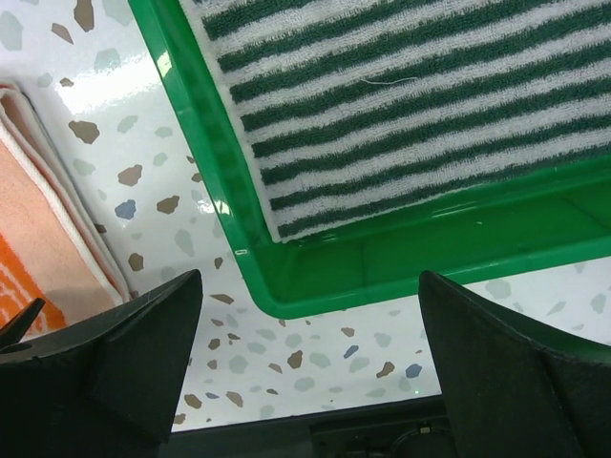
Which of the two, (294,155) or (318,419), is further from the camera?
(318,419)

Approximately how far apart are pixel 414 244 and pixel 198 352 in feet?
0.67

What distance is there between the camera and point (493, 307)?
4.04 inches

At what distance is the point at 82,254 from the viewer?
256mm

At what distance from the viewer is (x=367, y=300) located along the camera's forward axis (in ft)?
0.67

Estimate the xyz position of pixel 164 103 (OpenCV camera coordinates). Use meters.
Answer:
(-0.091, -0.081, 0.230)

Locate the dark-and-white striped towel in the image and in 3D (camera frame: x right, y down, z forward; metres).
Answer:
(410,105), at (0.051, -0.068, 0.195)

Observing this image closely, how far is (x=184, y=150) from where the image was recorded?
0.24 meters

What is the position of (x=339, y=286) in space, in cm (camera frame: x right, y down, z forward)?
(1.5, 2.9, 21.0)

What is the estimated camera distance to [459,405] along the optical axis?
109 millimetres

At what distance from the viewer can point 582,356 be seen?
0.216 ft

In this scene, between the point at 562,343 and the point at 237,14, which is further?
the point at 237,14

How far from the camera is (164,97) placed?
0.748 ft

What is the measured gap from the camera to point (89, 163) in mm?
250

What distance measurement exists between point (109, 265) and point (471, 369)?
0.26m

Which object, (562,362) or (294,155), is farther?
(294,155)

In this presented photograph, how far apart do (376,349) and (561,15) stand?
23.9cm

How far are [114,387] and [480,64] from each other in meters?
0.20

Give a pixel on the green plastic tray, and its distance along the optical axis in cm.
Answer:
(382,262), 21.6 cm
